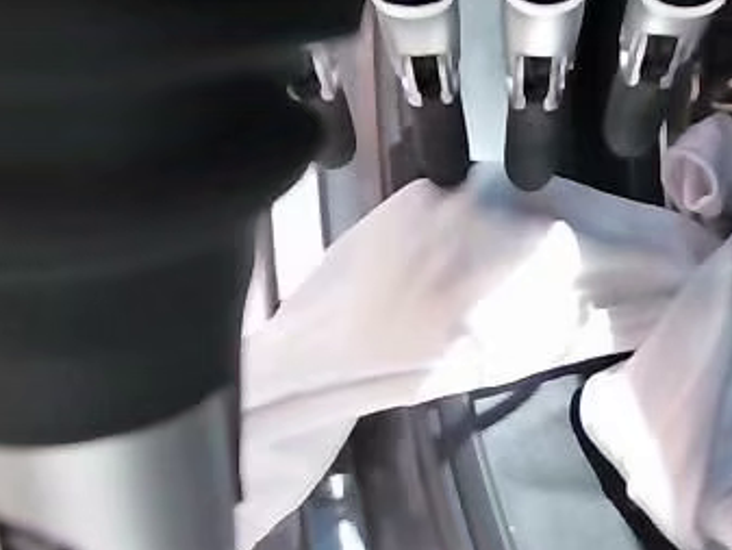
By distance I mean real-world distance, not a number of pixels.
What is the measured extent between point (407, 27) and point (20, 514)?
0.373 feet

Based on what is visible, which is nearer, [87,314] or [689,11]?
[87,314]

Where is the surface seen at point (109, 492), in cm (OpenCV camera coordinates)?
(-2.9, 2.5, 8.1)

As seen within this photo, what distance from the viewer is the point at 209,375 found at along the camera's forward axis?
8.1 centimetres

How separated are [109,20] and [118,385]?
3.5 centimetres

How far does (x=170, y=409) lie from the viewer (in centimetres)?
7.8

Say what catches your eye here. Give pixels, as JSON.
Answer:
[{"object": "white cloth", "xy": [478, 303]}]

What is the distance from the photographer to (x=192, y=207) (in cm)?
6.5

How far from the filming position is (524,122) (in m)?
0.168

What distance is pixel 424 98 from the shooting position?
0.169m

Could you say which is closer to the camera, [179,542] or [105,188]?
[105,188]

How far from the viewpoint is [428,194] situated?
0.659 ft

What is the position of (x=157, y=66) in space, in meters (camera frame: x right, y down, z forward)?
(-0.016, -0.016, 0.057)

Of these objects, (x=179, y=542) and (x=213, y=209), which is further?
(x=179, y=542)

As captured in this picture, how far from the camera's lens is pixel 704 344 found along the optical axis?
0.179m

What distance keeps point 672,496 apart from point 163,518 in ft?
0.436

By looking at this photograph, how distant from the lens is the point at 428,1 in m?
0.142

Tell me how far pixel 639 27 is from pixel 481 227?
0.079 meters
